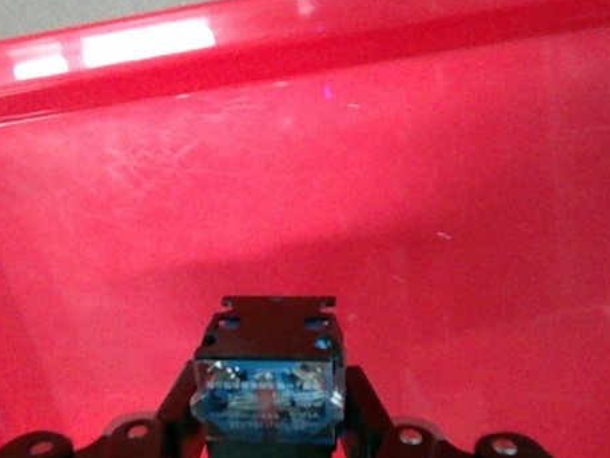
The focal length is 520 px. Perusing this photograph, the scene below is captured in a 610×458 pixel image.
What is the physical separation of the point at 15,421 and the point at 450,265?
19.4 cm

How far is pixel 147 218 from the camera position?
0.612 feet

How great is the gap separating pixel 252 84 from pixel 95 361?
0.129m

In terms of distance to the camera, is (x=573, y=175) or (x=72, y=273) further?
(x=72, y=273)

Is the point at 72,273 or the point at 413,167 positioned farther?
the point at 72,273

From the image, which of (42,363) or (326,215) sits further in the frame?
(42,363)

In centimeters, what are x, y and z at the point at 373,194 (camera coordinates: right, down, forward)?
(2.3, -1.2, 17.8)

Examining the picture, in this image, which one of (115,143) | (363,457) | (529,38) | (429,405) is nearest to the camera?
(363,457)

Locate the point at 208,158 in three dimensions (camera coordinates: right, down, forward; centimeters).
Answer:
(-3.3, -2.4, 17.7)

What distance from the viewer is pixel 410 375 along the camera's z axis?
20.2cm

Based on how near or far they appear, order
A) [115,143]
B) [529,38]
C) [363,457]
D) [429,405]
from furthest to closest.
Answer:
[429,405] > [115,143] > [529,38] > [363,457]

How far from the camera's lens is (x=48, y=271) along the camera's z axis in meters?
0.197

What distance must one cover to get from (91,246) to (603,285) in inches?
7.35

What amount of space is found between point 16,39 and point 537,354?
20.2 centimetres

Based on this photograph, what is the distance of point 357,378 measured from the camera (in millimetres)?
149

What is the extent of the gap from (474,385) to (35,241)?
0.577ft

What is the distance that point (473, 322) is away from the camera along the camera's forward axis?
0.630 feet

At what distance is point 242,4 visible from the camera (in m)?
0.132

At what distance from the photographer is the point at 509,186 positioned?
0.173 m

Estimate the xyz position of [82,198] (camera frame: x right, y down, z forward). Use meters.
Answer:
(-0.080, -0.011, 0.186)

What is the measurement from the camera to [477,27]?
0.145 m

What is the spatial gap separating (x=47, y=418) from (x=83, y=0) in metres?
0.170

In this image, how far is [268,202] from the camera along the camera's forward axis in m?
0.181
